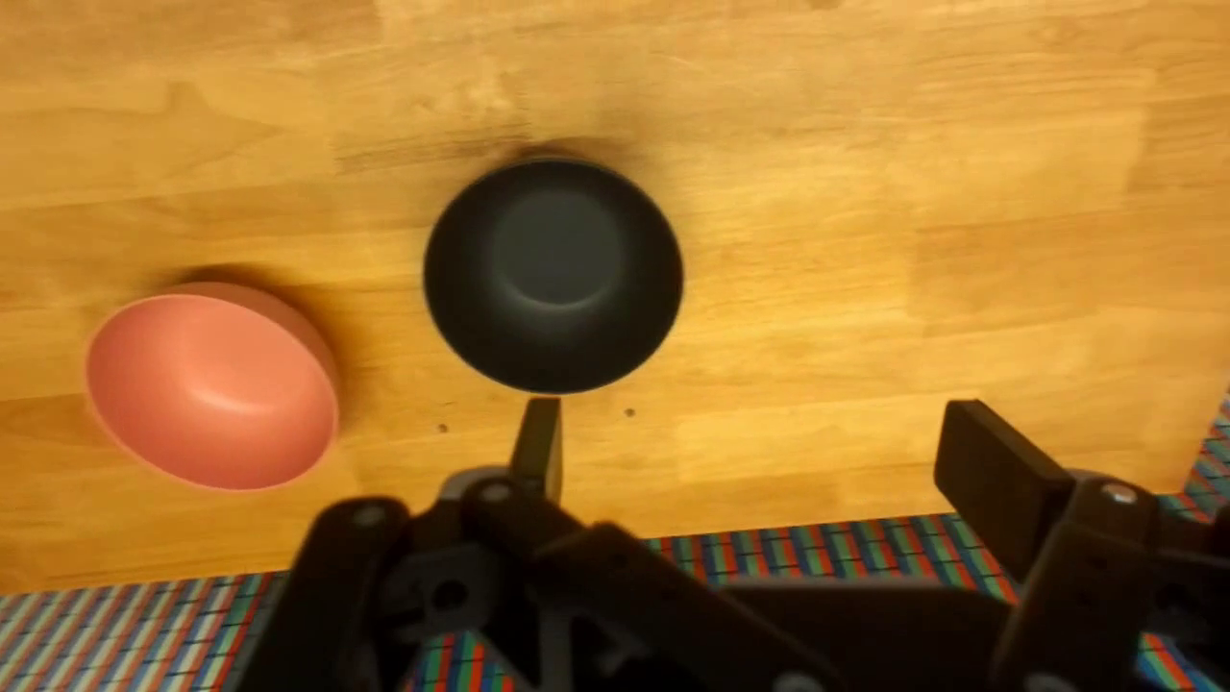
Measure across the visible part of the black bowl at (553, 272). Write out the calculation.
Real size ≈ 17.5 cm
Opposite edges: (424, 276), (682, 276)
Apparent size = 682 − 424 = 258 px
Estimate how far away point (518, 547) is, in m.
0.10
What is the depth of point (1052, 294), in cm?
55.5
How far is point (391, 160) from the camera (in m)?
0.48
